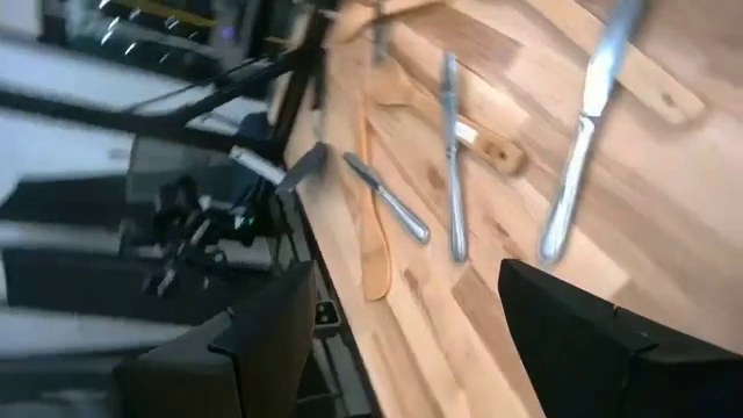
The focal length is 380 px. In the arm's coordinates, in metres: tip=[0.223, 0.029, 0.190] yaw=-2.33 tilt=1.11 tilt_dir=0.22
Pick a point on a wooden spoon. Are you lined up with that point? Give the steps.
Wooden spoon: at (372, 220)
Spot straight below the gripper: (702, 271)
Offset right in the image ≈ -0.334 m
Offset up in the image ≈ 0.065 m
Image right, in the arm's axes = (cos(yaw), sin(yaw)) = (cos(-2.33), sin(-2.33)) = (-0.688, -0.725)
Image up, in the arm's axes = (-sin(yaw), cos(yaw)) = (0.725, -0.688)
Move = offset right × image right + offset up × image up = -0.334 × (-0.688, -0.725) + 0.065 × (0.725, -0.688) = (0.277, 0.197) m
Goal = tip + move = (0.223, 0.029) + (0.277, 0.197) = (0.500, 0.226) m
Distance to move = √(0.277² + 0.197²) = 0.340 m
Lined up (within 0.02 m)? 0.340 ≥ 0.02, so no
